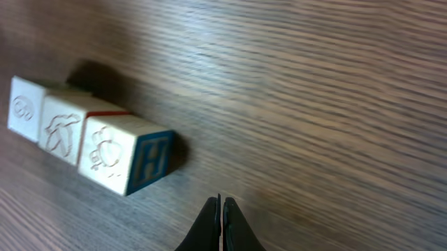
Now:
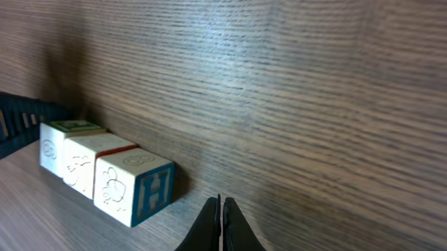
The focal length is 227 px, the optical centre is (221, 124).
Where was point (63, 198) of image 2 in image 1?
[28, 174]
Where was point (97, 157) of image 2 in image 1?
[87, 116]
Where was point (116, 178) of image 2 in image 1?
[111, 139]
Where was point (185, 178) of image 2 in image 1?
[184, 149]
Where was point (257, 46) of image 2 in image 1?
[278, 9]
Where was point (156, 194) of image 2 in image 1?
[152, 163]
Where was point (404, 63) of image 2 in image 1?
[426, 34]
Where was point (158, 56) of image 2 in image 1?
[164, 14]
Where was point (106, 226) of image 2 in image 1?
[81, 205]
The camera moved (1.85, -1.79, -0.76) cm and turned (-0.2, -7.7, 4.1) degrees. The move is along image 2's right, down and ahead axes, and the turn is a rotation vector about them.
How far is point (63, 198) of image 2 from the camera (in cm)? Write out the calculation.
In image 1: (28, 174)
Lens distortion: small
With the camera's turn undone = (28, 174) rotated by (0.2, 7.7, -4.1) degrees = (79, 180)
Parallax in y = 180 − 198 = -18 px
Pixels from centre = 180 − 124 = 56 px
Depth = (focal length × move down − pixels from centre × move ahead) / parallax = (227 × (-1.79) − 56 × (-0.76)) / (-18) = (-406.33 − (-42.56)) / (-18) = -363.77 / (-18) = 20.2 cm
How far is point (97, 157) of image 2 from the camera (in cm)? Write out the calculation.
In image 1: (87, 116)
Lens distortion: small
With the camera's turn undone = (87, 116) rotated by (0.2, 7.7, -4.1) degrees = (125, 124)
Parallax in y = 124 − 157 = -33 px
Pixels from centre = 124 − 124 = 0 px
Depth = (focal length × move down − pixels from centre × move ahead) / parallax = (227 × (-1.79) − 0 × (-0.76)) / (-33) = (-406.33 − 0) / (-33) = -406.33 / (-33) = 12.3 cm
